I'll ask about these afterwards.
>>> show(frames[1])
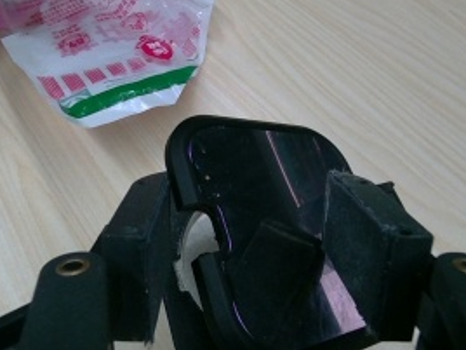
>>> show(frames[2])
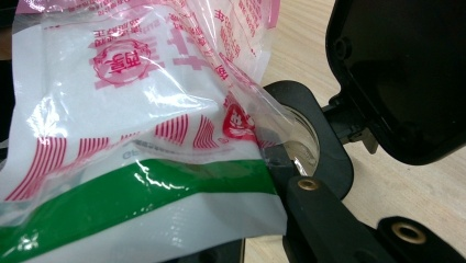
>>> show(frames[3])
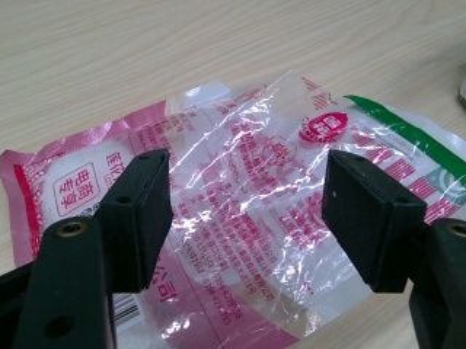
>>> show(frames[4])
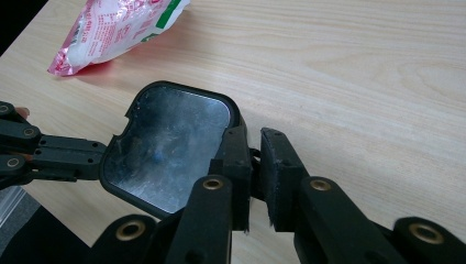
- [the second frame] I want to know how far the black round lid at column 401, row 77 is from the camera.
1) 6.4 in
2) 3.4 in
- 2) 3.4 in
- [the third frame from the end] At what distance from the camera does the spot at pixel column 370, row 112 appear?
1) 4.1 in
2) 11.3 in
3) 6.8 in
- 1) 4.1 in
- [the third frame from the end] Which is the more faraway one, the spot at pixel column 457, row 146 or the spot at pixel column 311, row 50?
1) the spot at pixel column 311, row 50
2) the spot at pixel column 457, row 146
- 1) the spot at pixel column 311, row 50
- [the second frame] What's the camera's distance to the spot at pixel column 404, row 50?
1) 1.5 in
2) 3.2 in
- 2) 3.2 in
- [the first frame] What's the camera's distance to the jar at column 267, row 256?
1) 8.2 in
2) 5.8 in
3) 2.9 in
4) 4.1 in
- 4) 4.1 in
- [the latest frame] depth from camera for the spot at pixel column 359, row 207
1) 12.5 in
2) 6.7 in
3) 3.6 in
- 2) 6.7 in
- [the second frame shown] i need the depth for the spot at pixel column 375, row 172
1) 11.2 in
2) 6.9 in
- 2) 6.9 in
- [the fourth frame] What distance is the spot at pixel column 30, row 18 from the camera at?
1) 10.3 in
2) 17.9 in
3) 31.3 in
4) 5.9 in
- 2) 17.9 in
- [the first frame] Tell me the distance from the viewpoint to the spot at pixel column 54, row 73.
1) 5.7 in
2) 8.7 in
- 2) 8.7 in
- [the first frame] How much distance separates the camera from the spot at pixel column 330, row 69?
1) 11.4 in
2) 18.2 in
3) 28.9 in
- 1) 11.4 in
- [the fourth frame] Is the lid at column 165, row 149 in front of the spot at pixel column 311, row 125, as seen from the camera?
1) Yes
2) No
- 1) Yes
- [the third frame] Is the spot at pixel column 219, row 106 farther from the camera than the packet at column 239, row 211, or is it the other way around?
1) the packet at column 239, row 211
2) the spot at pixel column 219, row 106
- 2) the spot at pixel column 219, row 106
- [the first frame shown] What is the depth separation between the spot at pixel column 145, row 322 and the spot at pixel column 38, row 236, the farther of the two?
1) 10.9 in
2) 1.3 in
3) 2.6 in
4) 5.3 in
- 4) 5.3 in
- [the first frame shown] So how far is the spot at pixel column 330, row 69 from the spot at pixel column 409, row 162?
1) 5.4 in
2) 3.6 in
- 2) 3.6 in
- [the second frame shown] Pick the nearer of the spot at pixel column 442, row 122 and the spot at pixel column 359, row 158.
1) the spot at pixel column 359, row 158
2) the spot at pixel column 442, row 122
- 2) the spot at pixel column 442, row 122
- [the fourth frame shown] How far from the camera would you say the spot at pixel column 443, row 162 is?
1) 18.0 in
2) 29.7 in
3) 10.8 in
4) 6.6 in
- 4) 6.6 in
